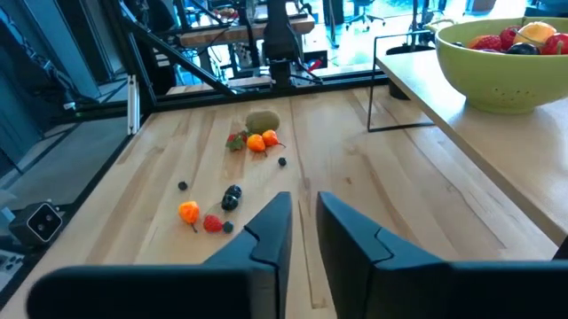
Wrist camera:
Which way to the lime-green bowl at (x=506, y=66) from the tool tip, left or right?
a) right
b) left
a) right
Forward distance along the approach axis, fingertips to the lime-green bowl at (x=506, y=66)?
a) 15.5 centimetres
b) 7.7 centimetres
a) 15.5 centimetres
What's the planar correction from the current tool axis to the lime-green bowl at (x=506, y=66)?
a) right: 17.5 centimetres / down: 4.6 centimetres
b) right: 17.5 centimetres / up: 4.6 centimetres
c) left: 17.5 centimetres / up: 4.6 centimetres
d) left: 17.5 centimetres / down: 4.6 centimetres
b) right: 17.5 centimetres / up: 4.6 centimetres
